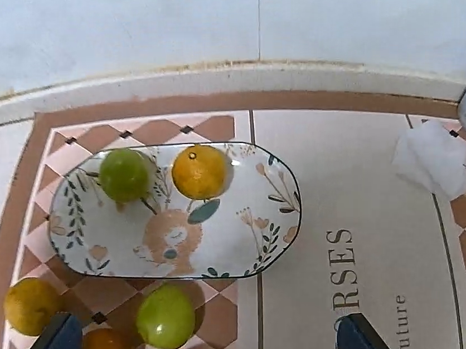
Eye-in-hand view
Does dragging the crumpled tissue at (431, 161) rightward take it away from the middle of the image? yes
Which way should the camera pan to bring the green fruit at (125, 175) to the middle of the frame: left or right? left
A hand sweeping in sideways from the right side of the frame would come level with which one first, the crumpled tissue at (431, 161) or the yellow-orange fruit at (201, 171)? the crumpled tissue
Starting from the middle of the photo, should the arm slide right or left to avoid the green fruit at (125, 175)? right
